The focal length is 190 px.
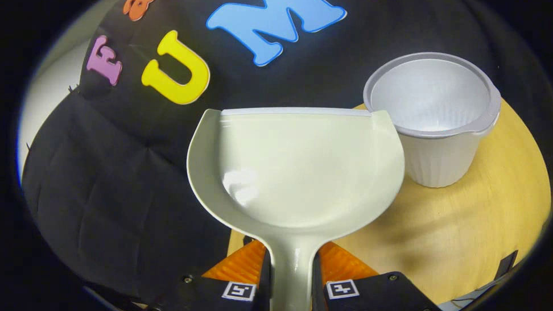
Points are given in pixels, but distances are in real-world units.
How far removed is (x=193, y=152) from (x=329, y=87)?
552mm

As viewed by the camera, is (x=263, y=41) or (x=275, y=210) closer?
(x=275, y=210)

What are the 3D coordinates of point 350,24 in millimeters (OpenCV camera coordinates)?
(228, -484, 402)

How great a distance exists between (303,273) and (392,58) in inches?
28.72

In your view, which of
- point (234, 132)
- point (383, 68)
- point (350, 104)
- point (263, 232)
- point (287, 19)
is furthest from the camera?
point (350, 104)

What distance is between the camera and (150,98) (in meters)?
0.577

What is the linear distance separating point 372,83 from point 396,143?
0.673 feet

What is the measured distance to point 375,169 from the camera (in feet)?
0.517

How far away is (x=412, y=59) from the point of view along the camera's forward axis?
0.247 meters

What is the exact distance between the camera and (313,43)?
1.531 ft

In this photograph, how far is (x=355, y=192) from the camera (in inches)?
6.15

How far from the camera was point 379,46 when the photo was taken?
44.5 centimetres

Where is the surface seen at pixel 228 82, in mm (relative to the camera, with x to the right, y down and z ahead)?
(-166, -283, 566)

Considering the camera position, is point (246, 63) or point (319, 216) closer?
point (319, 216)

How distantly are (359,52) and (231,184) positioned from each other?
1.999 ft

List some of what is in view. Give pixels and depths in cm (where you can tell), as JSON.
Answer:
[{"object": "cream dustpan", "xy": [295, 166], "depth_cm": 17.1}, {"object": "white ribbed garbage bin", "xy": [434, 118]}]

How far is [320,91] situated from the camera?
1.912 ft

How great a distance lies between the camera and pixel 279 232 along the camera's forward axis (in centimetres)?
13.7
